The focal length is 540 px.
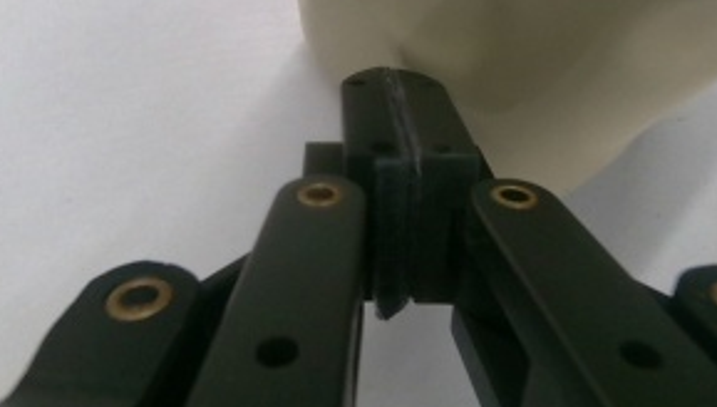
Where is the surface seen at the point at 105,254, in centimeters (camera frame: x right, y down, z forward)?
(-5.9, 1.2, 12.5)

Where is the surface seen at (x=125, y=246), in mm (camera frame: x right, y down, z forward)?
(-55, 10, 126)

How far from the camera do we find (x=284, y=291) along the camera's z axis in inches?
2.44

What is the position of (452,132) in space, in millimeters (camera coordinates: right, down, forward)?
(16, -12, 89)

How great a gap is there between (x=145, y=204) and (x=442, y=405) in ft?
0.271

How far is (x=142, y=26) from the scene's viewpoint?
0.145m

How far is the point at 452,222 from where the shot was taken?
8.8cm

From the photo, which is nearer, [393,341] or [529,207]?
[529,207]

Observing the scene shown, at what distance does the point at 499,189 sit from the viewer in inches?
3.23

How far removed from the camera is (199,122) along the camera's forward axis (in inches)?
5.40

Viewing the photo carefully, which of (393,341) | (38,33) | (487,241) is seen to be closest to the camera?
(487,241)

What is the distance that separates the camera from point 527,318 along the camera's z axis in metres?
0.064

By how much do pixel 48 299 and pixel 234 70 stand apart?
7.1cm

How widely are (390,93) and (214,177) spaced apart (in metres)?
0.053

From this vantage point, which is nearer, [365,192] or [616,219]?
[365,192]

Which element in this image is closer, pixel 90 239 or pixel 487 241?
pixel 487 241

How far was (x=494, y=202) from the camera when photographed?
7.9 centimetres

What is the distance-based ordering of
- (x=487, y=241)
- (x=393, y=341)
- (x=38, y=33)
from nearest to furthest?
1. (x=487, y=241)
2. (x=393, y=341)
3. (x=38, y=33)

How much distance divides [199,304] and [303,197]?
2.2cm

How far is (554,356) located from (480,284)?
26 mm

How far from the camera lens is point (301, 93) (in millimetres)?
141

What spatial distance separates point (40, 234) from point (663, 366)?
0.419 ft

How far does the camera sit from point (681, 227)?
134 mm
